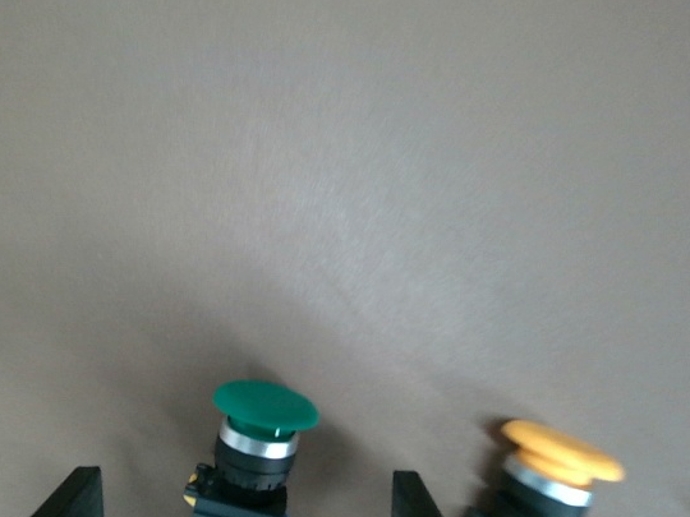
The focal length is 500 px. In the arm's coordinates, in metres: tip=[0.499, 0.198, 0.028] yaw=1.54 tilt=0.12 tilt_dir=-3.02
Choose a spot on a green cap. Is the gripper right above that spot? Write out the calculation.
Green cap: pixel (265, 410)
Going straight down, the gripper lands at: (253, 474)
Error right in the picture: about 0.004 m
Error up in the picture: about 0.021 m
Picture right, in the arm's axes = (cos(yaw), sin(yaw)) = (cos(1.54), sin(1.54)) = (0.031, 1.000)
Picture up, in the arm's axes = (-sin(yaw), cos(yaw)) = (-1.000, 0.031)
Move = error right * picture right + error up * picture up = 0.004 * (0.031, 1.000) + 0.021 * (-1.000, 0.031) = (-0.021, 0.005) m
Goal = tip + move = (0.499, 0.198) + (-0.021, 0.005) = (0.478, 0.203) m
Distance to move = sqrt((-0.021)^2 + 0.005^2) = 0.022 m
Lined up (within 0.02 m)? 0.022 >= 0.02, so no
